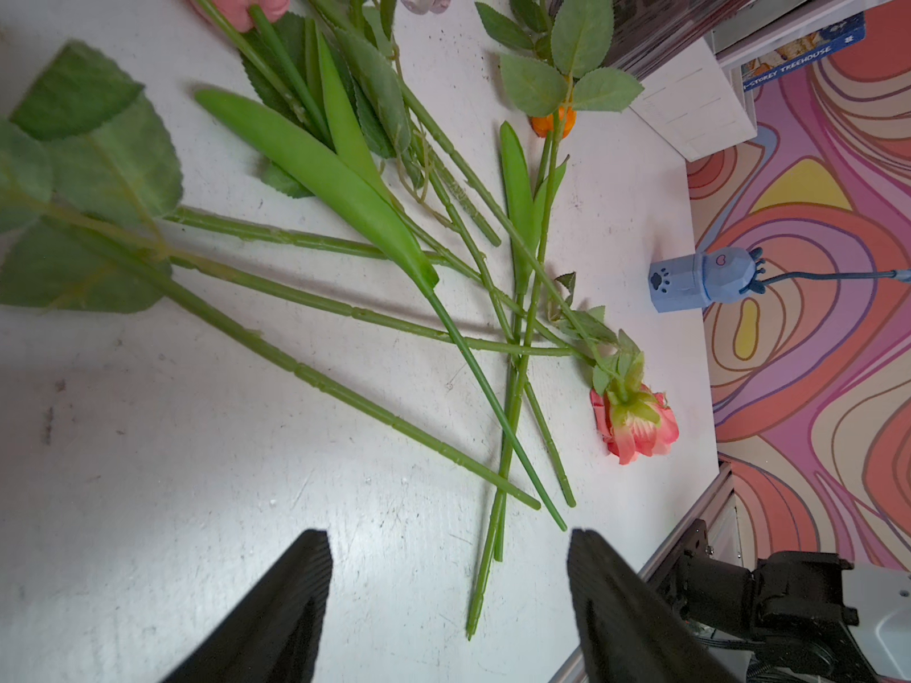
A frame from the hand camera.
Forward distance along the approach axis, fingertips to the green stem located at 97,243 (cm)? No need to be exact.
It's 4 cm.
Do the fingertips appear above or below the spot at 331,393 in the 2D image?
The fingertips appear below the spot at 331,393 in the 2D image.
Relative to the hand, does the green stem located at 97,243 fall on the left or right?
My answer: left.
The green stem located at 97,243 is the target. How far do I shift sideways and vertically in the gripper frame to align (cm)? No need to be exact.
It's 9 cm left and 6 cm up in the gripper's frame.
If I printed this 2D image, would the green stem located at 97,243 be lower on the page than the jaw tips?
No.
